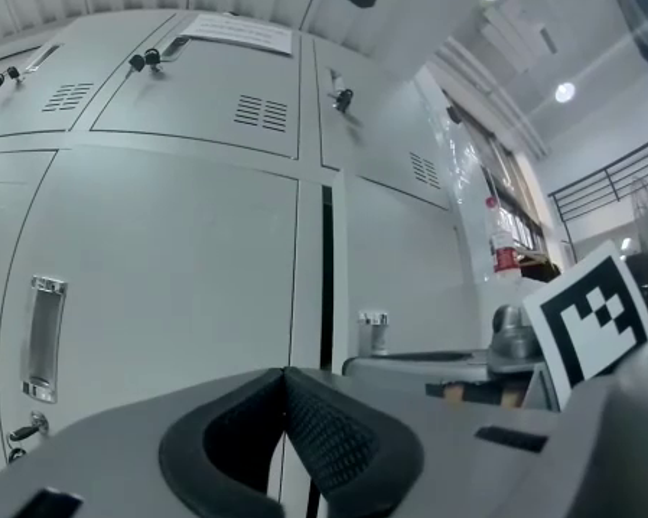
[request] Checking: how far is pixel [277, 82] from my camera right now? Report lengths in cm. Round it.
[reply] ~28 centimeters
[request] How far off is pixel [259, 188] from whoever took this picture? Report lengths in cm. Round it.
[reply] ~22 centimeters
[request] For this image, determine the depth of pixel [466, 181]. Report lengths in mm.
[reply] ~443 millimeters
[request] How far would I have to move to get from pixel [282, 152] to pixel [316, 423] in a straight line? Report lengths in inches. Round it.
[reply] ~10 inches
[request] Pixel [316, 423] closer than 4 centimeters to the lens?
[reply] No
